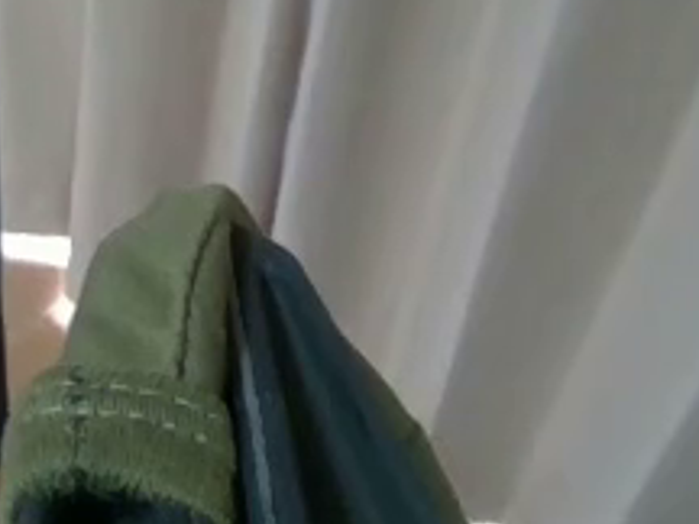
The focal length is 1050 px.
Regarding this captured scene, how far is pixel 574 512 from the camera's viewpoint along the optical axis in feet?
3.206

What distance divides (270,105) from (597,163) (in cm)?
27.5

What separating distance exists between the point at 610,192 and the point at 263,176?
0.310m

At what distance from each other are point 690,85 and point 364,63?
0.241 meters

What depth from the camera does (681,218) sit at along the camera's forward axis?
768 mm

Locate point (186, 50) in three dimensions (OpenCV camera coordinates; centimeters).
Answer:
(-14.8, -19.0, 94.5)

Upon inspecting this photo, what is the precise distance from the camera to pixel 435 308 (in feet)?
3.095

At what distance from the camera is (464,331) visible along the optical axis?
0.931 m

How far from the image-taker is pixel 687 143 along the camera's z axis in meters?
0.736

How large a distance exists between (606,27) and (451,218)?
0.214 m

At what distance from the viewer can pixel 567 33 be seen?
736 millimetres

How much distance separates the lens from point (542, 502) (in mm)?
1008

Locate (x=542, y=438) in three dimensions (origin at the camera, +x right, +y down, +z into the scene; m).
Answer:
(0.161, 0.155, 0.974)

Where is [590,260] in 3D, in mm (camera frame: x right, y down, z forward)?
(172, 0, 841)

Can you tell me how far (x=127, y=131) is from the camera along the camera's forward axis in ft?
3.393

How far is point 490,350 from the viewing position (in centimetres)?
94.2
